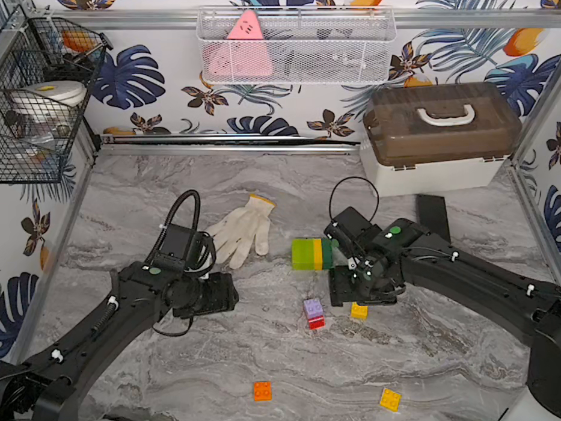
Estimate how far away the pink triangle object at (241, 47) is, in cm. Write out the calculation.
True span ≈ 11.2 cm
Endpoints: (241, 18), (241, 76)
Span in pixels = 76 - 18 = 58 px
Focal length ≈ 450 px
Distance = focal length × true span / span in pixels = 450 × 11.2 / 58 = 86.9 cm
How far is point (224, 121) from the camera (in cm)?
127.0
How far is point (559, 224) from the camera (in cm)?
109.7
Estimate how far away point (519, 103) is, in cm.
116.0
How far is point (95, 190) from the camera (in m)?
1.161
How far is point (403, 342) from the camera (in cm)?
90.3
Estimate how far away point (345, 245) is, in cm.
70.5
